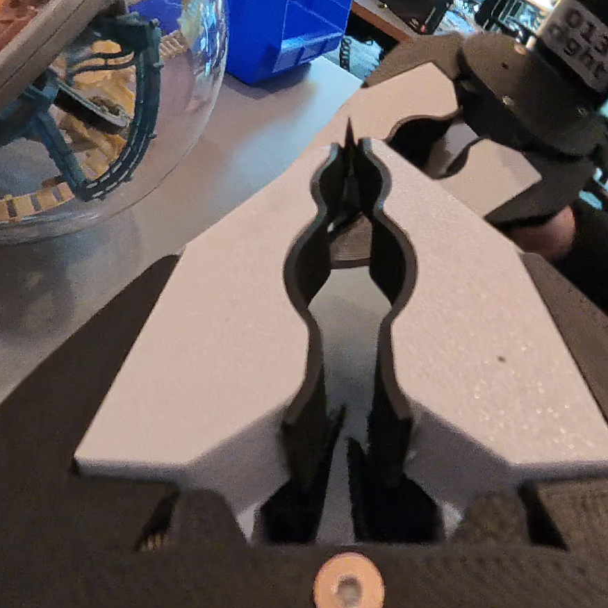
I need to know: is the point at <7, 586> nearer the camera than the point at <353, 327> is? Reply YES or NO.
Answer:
YES
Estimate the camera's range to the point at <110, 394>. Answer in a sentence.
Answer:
Its depth is about 77 mm.
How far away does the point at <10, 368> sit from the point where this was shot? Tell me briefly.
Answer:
Roughly 247 mm from the viewpoint.
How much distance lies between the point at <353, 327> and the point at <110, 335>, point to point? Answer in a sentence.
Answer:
It's about 276 mm.
